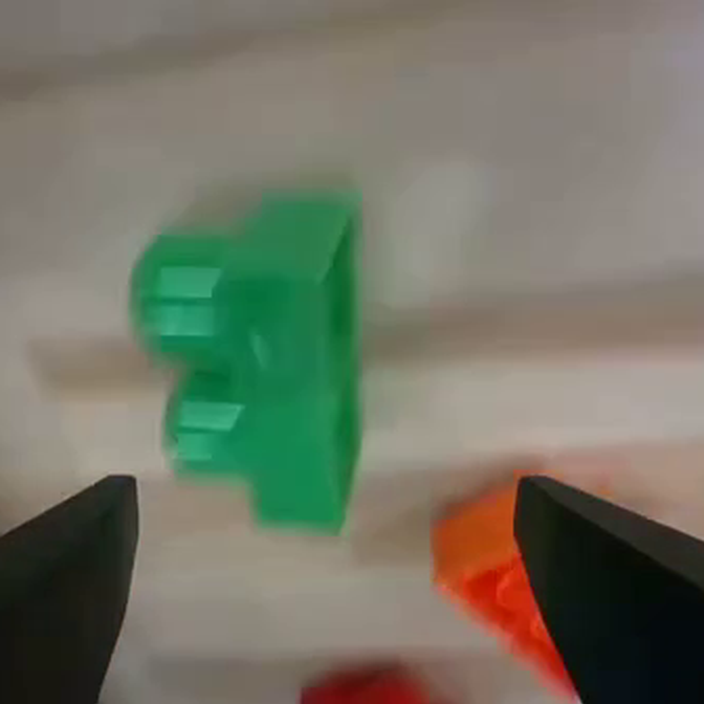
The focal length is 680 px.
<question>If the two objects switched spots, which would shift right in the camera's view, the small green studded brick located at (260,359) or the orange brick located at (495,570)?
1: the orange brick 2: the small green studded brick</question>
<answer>2</answer>
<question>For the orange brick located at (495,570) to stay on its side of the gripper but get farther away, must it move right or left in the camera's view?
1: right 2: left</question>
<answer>1</answer>
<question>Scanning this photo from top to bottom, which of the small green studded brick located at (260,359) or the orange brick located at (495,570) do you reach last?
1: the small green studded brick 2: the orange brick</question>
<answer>2</answer>
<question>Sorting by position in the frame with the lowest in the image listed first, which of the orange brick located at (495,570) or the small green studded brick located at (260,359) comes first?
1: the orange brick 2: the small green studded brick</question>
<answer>1</answer>
